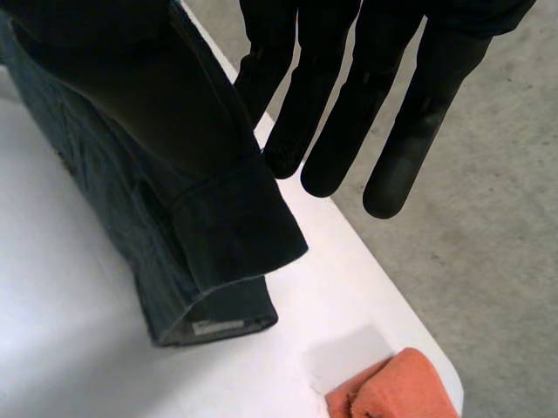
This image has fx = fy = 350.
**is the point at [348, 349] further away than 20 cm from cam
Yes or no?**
yes

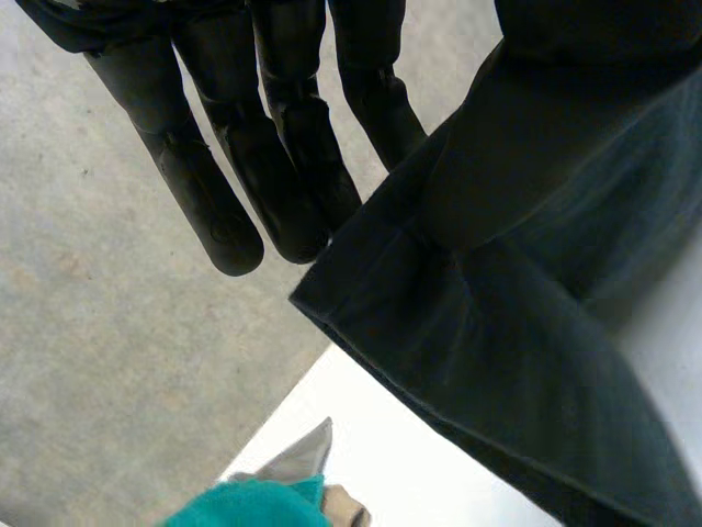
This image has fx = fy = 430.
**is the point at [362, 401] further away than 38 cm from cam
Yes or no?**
yes

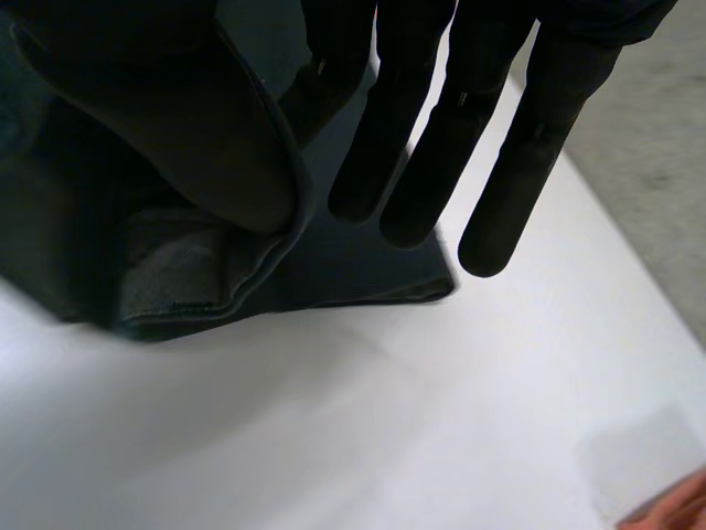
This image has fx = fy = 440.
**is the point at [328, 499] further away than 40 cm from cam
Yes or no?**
no

